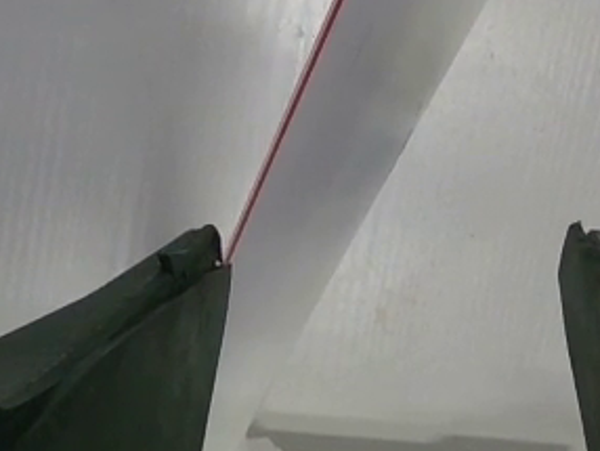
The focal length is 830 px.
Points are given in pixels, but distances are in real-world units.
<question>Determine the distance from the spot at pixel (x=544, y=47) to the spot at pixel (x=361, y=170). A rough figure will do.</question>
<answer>14cm</answer>
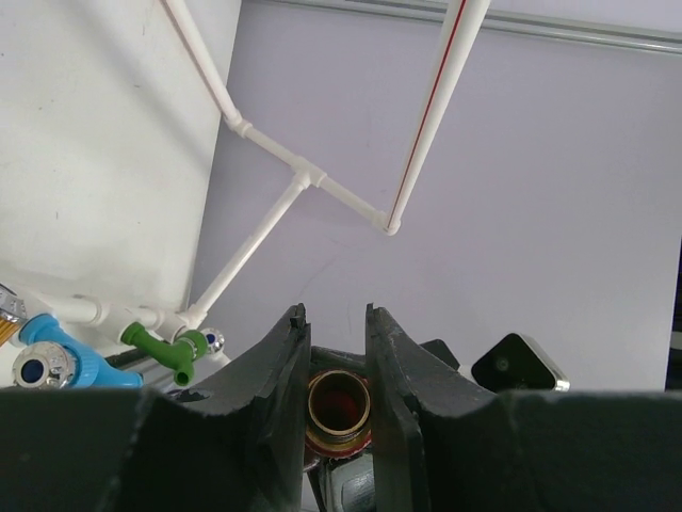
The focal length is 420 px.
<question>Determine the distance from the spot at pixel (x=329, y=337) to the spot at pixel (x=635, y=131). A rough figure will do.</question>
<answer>72cm</answer>
